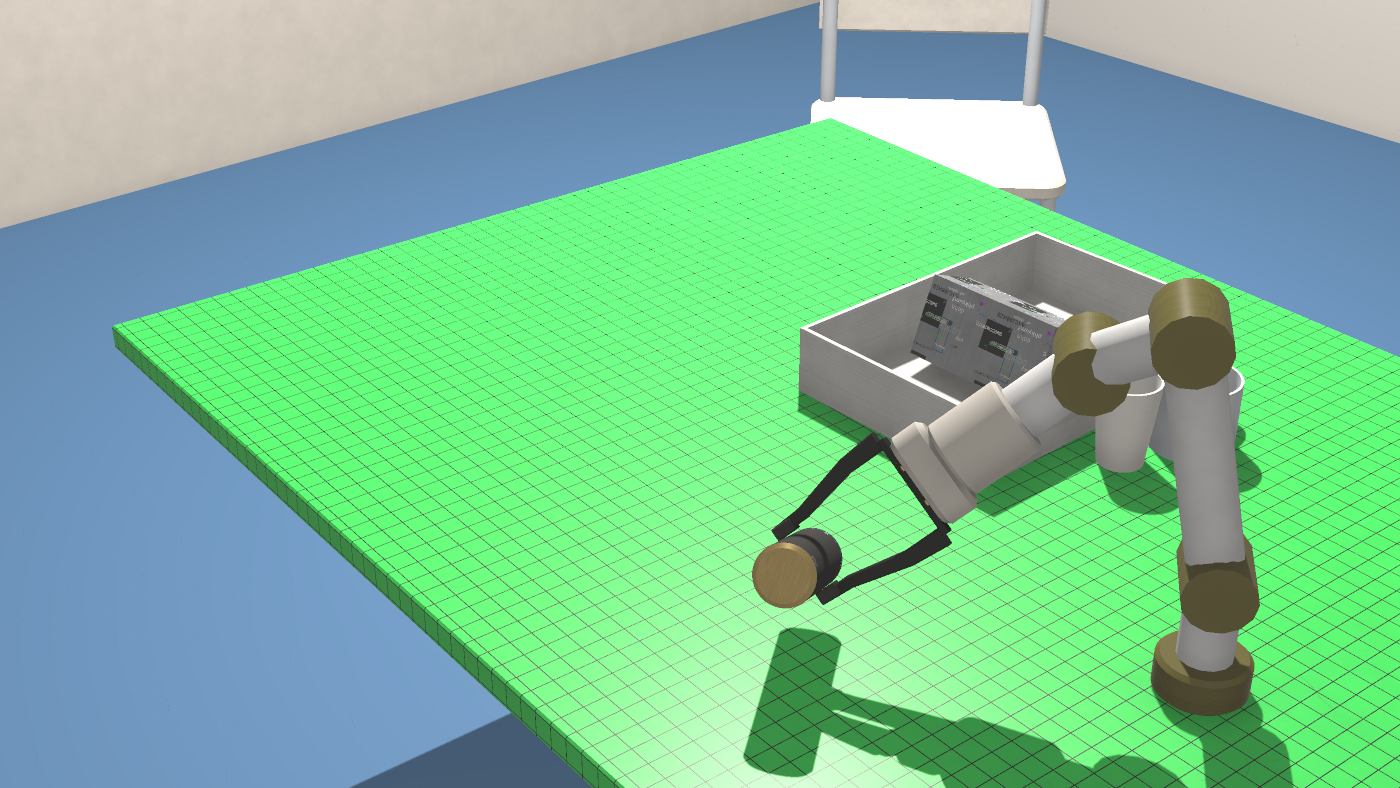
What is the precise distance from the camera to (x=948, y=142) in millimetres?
3305

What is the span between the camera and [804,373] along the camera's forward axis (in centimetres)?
196.0

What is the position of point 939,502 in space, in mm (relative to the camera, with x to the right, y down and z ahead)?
(194, 88, 1495)

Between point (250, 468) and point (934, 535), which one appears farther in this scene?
point (250, 468)

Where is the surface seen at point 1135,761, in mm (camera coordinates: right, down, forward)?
(341, 288, 1449)

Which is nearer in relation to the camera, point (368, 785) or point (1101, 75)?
point (368, 785)

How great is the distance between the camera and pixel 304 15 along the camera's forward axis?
4425 mm

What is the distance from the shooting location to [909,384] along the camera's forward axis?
1838mm

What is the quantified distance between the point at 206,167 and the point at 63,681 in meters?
1.98

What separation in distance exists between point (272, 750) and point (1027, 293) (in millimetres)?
1212

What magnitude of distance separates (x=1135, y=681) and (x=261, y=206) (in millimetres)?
3081

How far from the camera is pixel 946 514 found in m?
1.50

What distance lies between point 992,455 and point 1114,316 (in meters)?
0.69

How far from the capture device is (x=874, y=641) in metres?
1.59

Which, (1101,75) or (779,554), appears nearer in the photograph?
(779,554)

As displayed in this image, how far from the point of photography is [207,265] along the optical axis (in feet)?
12.93

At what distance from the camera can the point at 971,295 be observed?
6.366 feet

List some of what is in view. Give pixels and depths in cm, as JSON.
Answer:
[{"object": "cup", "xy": [1129, 427], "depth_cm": 179.6}]
